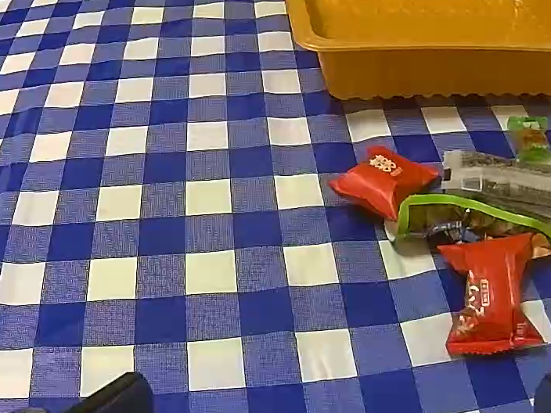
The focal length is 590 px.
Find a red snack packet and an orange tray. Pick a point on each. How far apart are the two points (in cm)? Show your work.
Red snack packet: pixel (492, 322), depth ≈ 28.0 cm
Orange tray: pixel (397, 8), depth ≈ 50.3 cm
Difference in the image plane ≈ 25.2 cm
Depth difference = 50.3 − 28.0 = 22.3 cm
Straight-line distance = √(difference in the image plane² + depth difference²) = √(25.2² + 22.3²) = 33.7 cm
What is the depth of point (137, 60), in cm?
42.7
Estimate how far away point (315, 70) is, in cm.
43.5
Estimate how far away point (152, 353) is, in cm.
27.7
